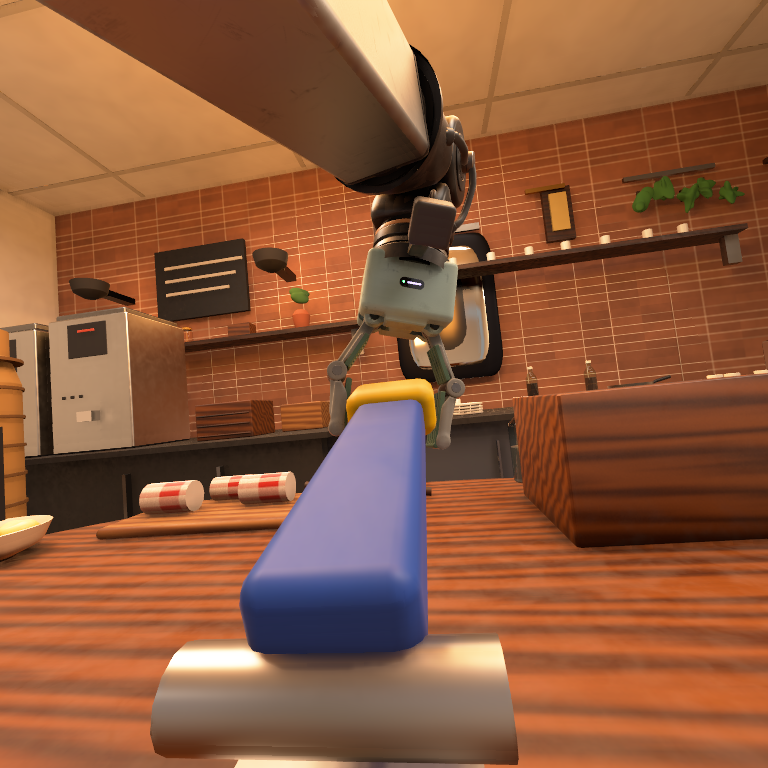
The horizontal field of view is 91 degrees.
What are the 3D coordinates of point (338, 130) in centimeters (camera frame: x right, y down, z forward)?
(-2.2, -12.2, 18.0)

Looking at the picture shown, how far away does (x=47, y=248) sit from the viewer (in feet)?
13.534

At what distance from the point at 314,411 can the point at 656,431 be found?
6.742 ft

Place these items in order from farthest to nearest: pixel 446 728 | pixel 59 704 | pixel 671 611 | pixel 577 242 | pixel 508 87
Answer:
1. pixel 577 242
2. pixel 508 87
3. pixel 671 611
4. pixel 59 704
5. pixel 446 728

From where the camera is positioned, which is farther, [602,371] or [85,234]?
[85,234]

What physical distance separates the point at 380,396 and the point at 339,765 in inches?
6.88

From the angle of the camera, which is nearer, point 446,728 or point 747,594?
point 446,728

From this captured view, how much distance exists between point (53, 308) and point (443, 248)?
212.59 inches

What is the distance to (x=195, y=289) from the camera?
3.895 m

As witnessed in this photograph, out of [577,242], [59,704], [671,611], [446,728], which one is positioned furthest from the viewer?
[577,242]

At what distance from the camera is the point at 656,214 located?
3.411m

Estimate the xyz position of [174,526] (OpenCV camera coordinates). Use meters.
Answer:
(-0.524, 0.357, 0.941)

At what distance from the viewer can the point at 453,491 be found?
112.0cm

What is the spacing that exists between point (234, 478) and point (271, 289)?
10.021 feet

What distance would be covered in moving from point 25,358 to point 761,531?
3436mm

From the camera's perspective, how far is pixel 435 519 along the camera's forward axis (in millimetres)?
866

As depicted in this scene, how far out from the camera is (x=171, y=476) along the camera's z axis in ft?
6.773

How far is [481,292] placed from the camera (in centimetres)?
346.8

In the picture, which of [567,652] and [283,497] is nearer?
[567,652]

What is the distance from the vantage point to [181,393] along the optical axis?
276.1 cm

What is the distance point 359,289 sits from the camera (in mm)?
3738

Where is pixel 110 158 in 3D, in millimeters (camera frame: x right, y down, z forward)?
(-2513, -2072, 3452)

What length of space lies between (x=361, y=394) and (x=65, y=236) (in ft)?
18.317
